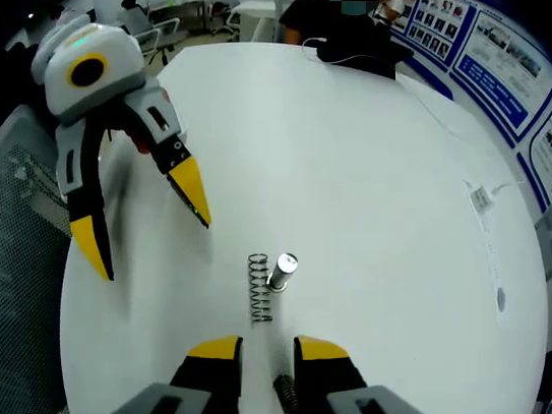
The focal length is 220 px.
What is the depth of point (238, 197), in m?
0.20
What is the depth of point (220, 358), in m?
0.08
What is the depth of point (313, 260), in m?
0.18
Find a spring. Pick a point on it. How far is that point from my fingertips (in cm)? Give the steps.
Where the fingertips would meet: pixel (275, 336), depth ≈ 12.5 cm
Spring: pixel (257, 260), depth ≈ 17.3 cm
Forward = object depth - fingertip depth = 17.3 - 12.5 = 4.8 cm
Right of the fingertips ≈ -1.3 cm
Down from the fingertips ≈ -4.3 cm
Total distance = sqrt(forward^2 + right^2 + down^2) = sqrt(4.8^2 + (-1.3)^2 + (-4.3)^2) = 6.6 cm
